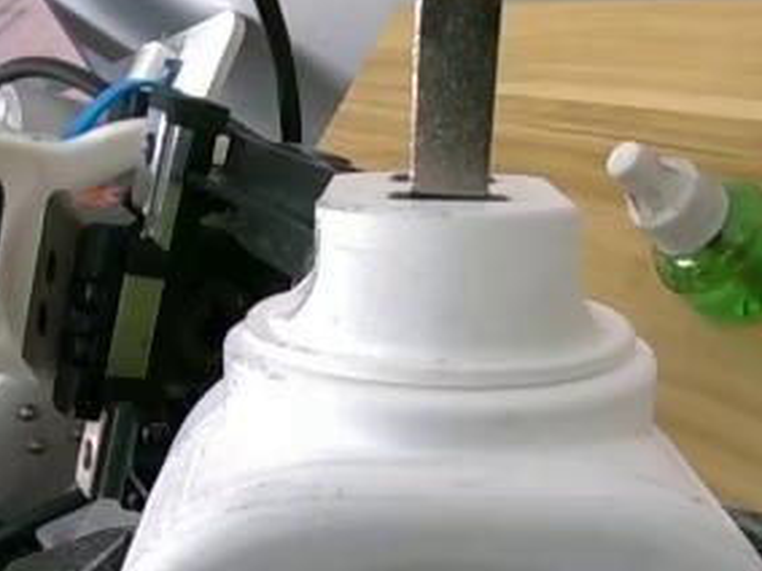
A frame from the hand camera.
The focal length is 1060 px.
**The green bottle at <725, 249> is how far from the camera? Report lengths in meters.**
0.355

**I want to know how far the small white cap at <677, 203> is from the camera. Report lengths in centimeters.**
34.4

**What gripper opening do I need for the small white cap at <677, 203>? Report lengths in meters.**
0.024

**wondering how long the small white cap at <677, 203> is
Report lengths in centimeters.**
4.5

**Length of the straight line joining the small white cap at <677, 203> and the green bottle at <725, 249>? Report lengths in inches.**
1.0

